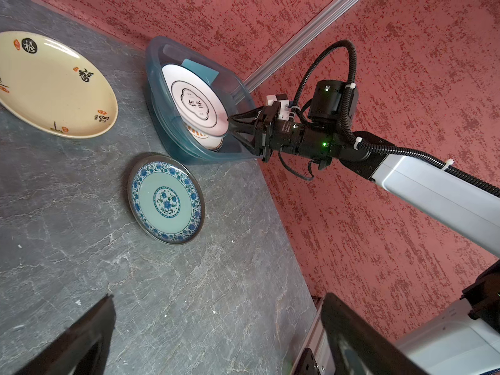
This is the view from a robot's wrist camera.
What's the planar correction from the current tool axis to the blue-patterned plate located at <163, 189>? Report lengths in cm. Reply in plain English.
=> Move the gripper 9.3 cm left and 8.4 cm down.
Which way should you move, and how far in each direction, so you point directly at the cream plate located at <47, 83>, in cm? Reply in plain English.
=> Shift it 23.5 cm left and 7.5 cm up.
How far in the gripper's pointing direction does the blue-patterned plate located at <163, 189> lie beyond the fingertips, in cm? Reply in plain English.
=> About 27.0 cm along the axis.
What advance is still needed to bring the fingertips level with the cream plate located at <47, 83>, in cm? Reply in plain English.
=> About 26.3 cm.
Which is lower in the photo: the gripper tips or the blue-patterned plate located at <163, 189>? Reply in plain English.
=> The gripper tips are lower in the photo.
